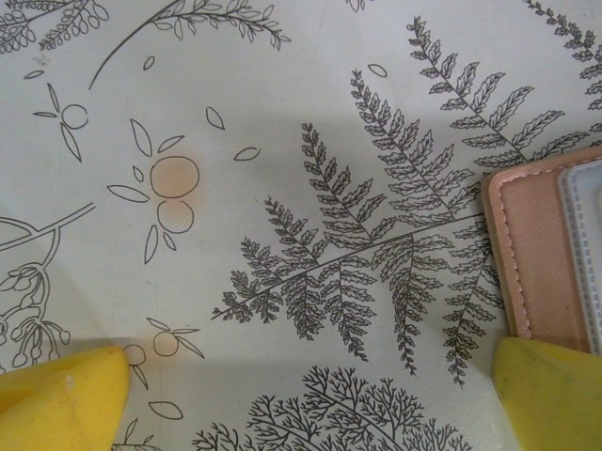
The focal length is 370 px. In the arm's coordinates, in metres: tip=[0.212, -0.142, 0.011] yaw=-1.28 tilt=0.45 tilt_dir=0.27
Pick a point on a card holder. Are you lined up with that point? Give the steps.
Card holder: at (536, 255)
Going straight down, the gripper lands at: (311, 359)
Error right in the image ≈ 0.055 m
Error up in the image ≈ 0.026 m
Image right, in the arm's axes = (cos(yaw), sin(yaw)) = (cos(-1.28), sin(-1.28)) = (0.287, -0.958)
Image up, in the arm's axes = (-sin(yaw), cos(yaw)) = (0.958, 0.287)
Move = error right · image right + error up · image up = 0.055 · (0.287, -0.958) + 0.026 · (0.958, 0.287) = (0.041, -0.045) m
Target = tip + move = (0.212, -0.142) + (0.041, -0.045) = (0.253, -0.187) m
Distance to move = √(0.041² + (-0.045)²) = 0.061 m
Lined up (within 0.02 m)? 0.061 ≥ 0.02, so no
